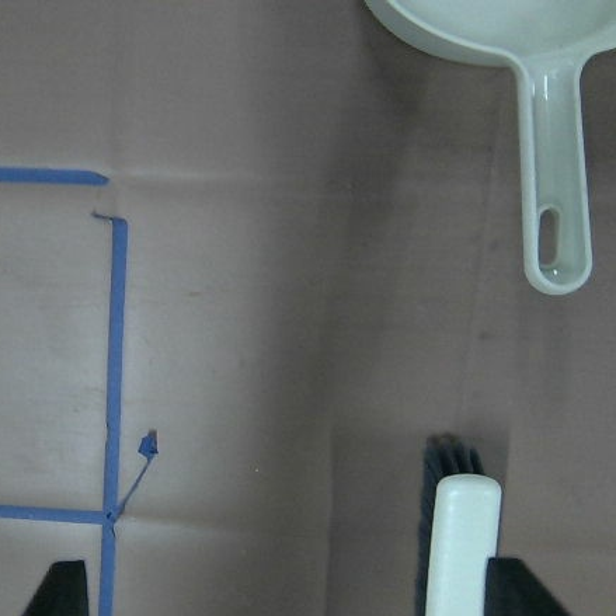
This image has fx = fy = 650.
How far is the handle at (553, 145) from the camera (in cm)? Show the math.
Physical span ≈ 12.6 cm
Opposite edges: (550, 61), (559, 294)
Span in pixels = √((559 − 550)² + (294 − 61)²) = 233 px
Depth = focal length × physical span ÷ span in pixels = 650 × 12.6 ÷ 233 = 35.2 cm
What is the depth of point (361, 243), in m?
0.423
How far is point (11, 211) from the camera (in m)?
0.429
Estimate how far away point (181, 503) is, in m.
0.455
